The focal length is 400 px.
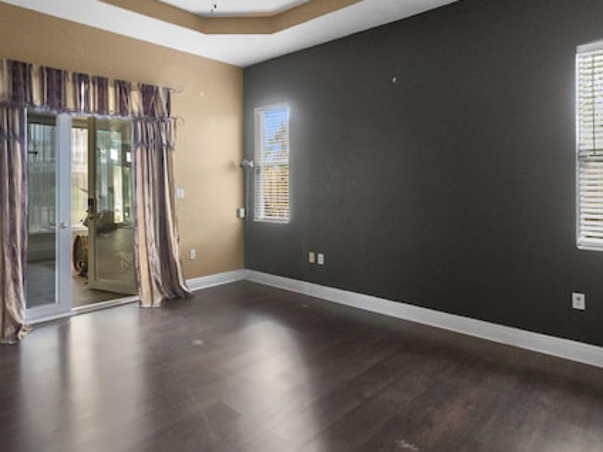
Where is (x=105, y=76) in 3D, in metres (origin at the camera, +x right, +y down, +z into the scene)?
(-2.15, -1.65, 4.11)

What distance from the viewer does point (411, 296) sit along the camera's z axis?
428 cm

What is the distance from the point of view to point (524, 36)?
11.5 feet

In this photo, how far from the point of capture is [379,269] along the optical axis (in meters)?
4.52

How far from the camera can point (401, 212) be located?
4311mm

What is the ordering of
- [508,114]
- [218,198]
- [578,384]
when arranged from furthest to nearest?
[218,198] → [508,114] → [578,384]

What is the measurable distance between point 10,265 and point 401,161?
3.89 m

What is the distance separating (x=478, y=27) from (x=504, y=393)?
9.86 ft

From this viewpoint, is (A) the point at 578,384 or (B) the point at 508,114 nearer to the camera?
(A) the point at 578,384

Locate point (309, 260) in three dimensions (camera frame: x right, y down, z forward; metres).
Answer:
(0.07, 0.42, 5.14)

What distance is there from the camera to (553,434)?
244 cm

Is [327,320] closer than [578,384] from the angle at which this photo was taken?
No

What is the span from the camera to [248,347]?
3.44 meters

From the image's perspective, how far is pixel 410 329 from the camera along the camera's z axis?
4.03 metres

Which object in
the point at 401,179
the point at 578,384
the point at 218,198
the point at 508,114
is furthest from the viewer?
the point at 218,198

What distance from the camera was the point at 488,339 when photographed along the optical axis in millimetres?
3808

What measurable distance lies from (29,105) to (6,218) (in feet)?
3.52

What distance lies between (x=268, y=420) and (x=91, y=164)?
3967 millimetres

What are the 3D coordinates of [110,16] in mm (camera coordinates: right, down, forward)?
(-1909, -2091, 3711)

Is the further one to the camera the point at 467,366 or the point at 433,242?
the point at 433,242

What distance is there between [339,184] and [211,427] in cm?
313

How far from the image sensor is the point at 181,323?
3.97m

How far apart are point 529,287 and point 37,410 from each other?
12.3ft
